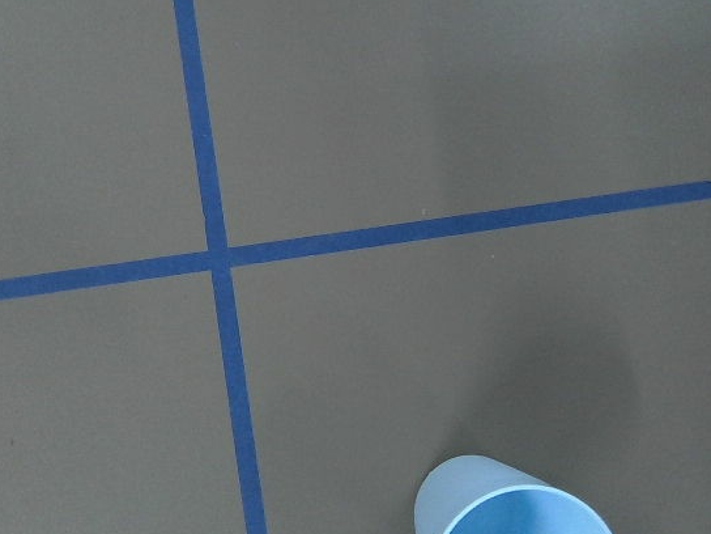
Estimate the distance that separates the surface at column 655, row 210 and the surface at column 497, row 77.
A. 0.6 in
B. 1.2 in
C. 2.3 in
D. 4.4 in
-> D
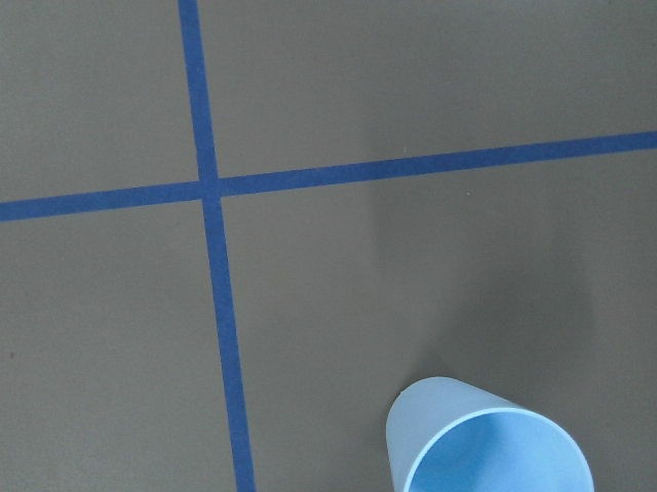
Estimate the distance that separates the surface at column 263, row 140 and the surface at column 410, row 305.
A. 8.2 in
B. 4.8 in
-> B
